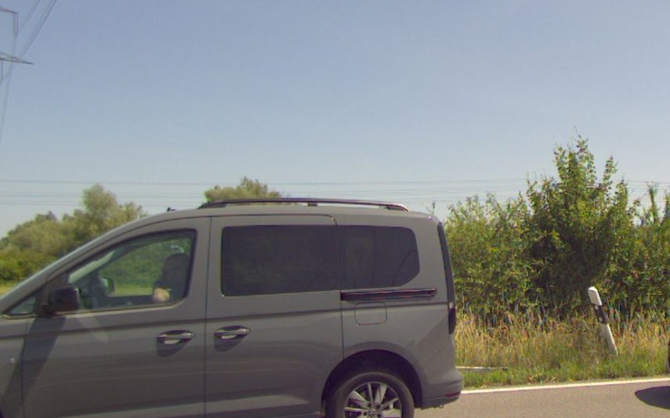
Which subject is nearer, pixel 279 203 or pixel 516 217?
pixel 279 203

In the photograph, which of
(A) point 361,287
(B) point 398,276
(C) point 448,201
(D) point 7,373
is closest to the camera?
(D) point 7,373

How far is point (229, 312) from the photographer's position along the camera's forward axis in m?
5.62

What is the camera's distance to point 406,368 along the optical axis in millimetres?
5833

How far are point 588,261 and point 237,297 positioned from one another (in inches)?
574

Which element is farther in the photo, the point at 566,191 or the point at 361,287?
the point at 566,191

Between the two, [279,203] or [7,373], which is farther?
[279,203]

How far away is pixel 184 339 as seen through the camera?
18.1ft

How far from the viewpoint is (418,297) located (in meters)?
5.91

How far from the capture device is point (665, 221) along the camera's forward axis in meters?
19.0

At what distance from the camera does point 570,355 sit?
9.27 m

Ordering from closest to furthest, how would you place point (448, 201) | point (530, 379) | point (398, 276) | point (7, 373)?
1. point (7, 373)
2. point (398, 276)
3. point (530, 379)
4. point (448, 201)

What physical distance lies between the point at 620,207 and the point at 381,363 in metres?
14.3

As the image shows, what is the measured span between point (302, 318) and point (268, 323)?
9.1 inches

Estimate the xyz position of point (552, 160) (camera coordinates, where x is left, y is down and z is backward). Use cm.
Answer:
(-548, -119, -1894)

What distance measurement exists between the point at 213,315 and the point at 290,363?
62 centimetres

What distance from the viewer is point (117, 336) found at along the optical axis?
544cm

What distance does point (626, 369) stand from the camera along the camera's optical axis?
9018 millimetres

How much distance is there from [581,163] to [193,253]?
1501cm

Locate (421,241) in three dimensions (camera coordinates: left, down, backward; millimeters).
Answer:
(-668, 239, -5955)

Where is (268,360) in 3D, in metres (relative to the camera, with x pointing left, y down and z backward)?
(0.45, 1.03, -5.57)

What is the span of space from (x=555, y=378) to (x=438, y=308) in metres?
3.24

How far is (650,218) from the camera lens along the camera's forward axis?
18.5 meters
